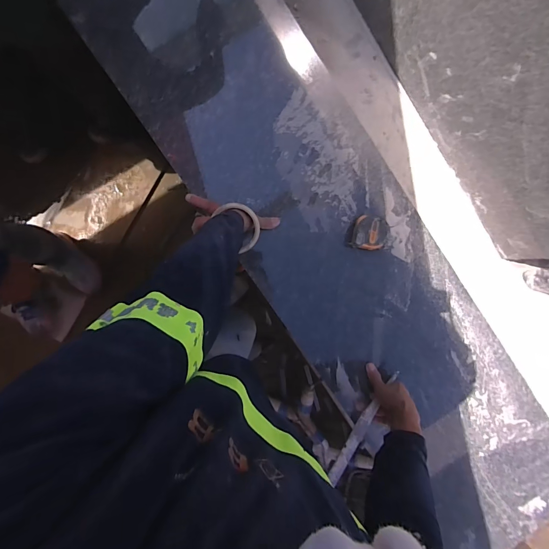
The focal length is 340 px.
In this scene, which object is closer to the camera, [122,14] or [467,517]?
[122,14]

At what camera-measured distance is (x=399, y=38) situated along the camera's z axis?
0.676 metres

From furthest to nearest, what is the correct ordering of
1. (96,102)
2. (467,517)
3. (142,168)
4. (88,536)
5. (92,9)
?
(142,168), (96,102), (467,517), (92,9), (88,536)

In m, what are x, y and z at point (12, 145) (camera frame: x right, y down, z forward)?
(-0.975, -0.478, 1.267)

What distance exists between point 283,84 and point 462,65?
1.080ft

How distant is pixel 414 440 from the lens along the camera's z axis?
541 mm

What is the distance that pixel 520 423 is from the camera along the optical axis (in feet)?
2.616

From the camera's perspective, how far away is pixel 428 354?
76.8 centimetres

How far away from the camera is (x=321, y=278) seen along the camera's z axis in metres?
0.725

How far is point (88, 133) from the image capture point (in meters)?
1.334

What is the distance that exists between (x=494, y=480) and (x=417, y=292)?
49.0cm

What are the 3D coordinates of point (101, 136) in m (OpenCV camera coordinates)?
(-0.687, -0.549, 1.355)

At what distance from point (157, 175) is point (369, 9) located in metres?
0.991

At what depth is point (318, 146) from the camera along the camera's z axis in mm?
718

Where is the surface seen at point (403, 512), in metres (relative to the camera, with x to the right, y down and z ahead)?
(0.176, 0.325, 0.466)

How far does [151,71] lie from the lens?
676 mm

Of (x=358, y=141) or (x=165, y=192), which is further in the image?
(x=165, y=192)

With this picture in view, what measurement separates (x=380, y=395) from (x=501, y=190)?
467mm

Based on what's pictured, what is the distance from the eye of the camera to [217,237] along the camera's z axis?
494mm

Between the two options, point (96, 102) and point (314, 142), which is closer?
point (314, 142)

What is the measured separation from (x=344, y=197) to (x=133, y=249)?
3.410ft

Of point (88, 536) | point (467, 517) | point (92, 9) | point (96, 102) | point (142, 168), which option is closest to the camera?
point (88, 536)

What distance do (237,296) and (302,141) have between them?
819mm
